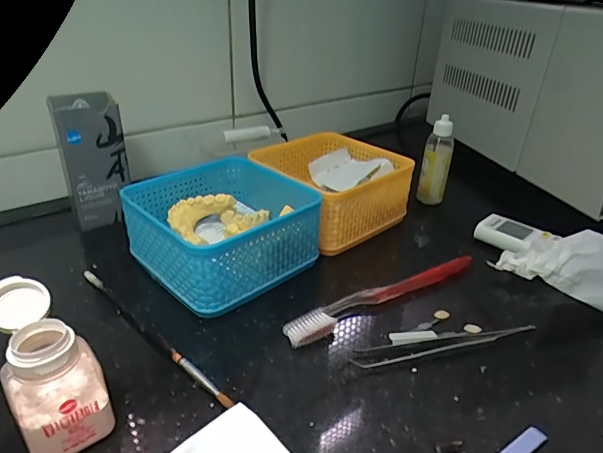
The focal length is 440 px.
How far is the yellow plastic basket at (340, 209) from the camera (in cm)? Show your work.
Edge pixels: (250, 159), (412, 159)
Physical size across the line of sight ≈ 16.9 cm
Size in the image = 412 - 250 = 162 px
Depth = focal length · physical size / size in the image = 440 · 16.9 / 162 = 45.9 cm
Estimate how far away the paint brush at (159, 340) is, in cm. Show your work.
Edge pixels: (83, 272), (230, 408)
Physical size across the line of sight ≈ 14.1 cm
Size in the image = √((230 - 83)² + (408 - 272)²) = 200 px
Depth = focal length · physical size / size in the image = 440 · 14.1 / 200 = 31.0 cm
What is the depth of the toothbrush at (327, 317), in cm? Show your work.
Edge pixels: (287, 338), (469, 256)
Physical size across the line of sight ≈ 16.0 cm
Size in the image = √((469 - 287)² + (338 - 256)²) = 200 px
Depth = focal length · physical size / size in the image = 440 · 16.0 / 200 = 35.2 cm
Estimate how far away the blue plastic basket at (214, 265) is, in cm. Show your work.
Edge pixels: (127, 237), (319, 237)
Physical size across the line of sight ≈ 16.6 cm
Size in the image = 319 - 127 = 192 px
Depth = focal length · physical size / size in the image = 440 · 16.6 / 192 = 38.0 cm
